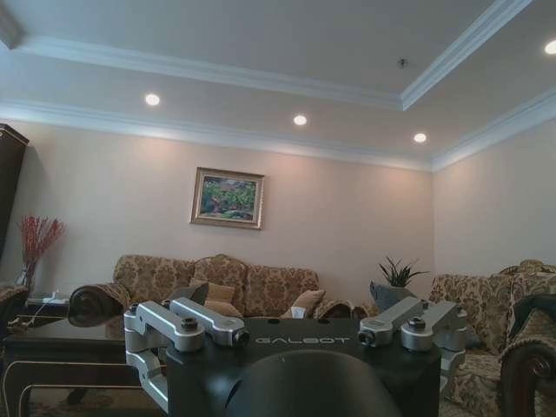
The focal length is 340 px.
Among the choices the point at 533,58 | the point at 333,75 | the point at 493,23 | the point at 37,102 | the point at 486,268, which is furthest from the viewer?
the point at 37,102

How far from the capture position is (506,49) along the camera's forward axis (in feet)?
7.93

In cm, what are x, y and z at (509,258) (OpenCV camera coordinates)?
(221.9, 44.8, 316.0)

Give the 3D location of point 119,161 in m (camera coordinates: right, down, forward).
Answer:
(-1.727, -0.558, 3.806)

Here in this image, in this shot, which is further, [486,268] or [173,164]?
[173,164]

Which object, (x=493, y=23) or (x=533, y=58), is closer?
(x=493, y=23)

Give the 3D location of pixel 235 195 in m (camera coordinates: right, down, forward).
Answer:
(-0.433, -0.173, 3.948)

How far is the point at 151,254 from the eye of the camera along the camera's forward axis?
367.6cm

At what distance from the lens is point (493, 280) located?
7.609 ft

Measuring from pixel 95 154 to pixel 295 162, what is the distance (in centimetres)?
228.7

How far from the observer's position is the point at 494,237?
11.032ft

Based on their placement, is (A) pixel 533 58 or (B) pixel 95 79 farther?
(B) pixel 95 79

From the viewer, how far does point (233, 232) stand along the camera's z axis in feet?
12.71

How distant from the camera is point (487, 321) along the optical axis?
225.2cm

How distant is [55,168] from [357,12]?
336.2 cm

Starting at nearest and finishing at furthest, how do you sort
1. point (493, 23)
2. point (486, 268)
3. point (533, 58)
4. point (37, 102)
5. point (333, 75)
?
point (493, 23) → point (533, 58) → point (333, 75) → point (486, 268) → point (37, 102)

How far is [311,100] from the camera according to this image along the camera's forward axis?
10.873ft

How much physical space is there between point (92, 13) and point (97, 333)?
2314 mm

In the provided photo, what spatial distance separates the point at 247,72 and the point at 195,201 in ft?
4.98

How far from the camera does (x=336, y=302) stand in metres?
2.94

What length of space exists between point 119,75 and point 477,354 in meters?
3.55

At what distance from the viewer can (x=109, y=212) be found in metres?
3.68

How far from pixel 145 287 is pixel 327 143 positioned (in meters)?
2.68
